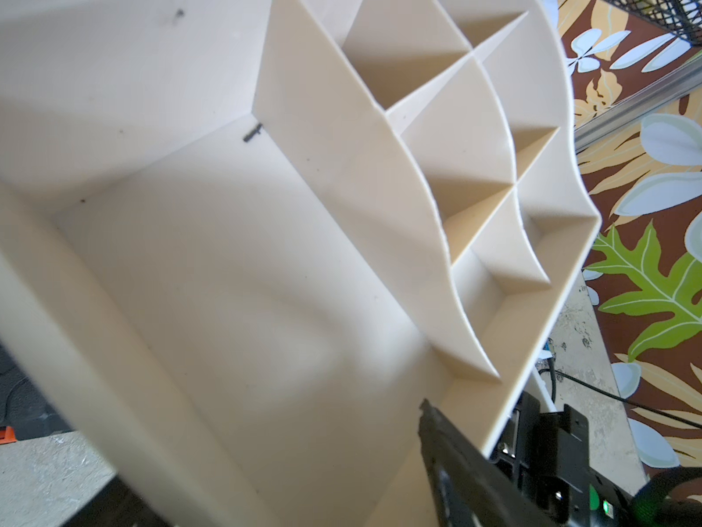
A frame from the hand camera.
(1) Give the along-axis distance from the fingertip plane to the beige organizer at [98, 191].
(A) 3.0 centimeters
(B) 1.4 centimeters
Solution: (A)
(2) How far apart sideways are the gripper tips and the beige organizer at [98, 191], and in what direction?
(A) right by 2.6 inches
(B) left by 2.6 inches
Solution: (B)
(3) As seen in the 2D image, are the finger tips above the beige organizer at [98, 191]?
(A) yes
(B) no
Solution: (B)
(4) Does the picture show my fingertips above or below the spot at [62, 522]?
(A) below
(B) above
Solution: (B)
